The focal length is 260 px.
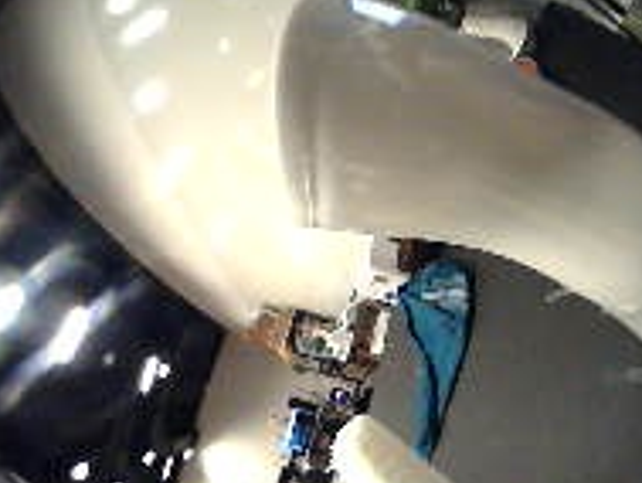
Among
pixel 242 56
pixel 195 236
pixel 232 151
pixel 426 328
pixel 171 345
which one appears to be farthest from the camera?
pixel 171 345

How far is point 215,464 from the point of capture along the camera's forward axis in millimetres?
4137

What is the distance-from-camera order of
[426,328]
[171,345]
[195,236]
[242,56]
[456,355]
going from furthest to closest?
[171,345], [195,236], [242,56], [426,328], [456,355]

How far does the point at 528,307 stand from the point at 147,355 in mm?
4722

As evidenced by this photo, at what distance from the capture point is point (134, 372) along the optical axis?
315.6cm

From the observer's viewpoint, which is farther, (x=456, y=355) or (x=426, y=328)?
(x=426, y=328)

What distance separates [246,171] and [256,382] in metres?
4.989

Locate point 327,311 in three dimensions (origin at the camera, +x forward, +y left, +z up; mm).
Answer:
(2402, -59, -661)

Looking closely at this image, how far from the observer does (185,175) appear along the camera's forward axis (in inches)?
58.36

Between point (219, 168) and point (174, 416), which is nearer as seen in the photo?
point (219, 168)

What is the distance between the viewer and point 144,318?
3393mm

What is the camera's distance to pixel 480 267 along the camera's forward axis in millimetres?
436

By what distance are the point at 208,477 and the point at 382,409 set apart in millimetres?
6143

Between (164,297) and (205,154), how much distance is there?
341.5 cm

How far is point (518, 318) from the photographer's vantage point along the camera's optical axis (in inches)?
11.06

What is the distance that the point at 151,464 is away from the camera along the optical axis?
321.6 centimetres

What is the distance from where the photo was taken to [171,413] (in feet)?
12.893

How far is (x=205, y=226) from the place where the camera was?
6.168 ft

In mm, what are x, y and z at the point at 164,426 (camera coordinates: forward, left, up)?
(3722, 3103, -3390)

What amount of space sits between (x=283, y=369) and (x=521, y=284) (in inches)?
212.13

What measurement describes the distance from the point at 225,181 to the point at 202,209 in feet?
1.377

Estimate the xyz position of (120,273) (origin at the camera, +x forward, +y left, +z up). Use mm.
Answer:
(2963, 2700, -346)
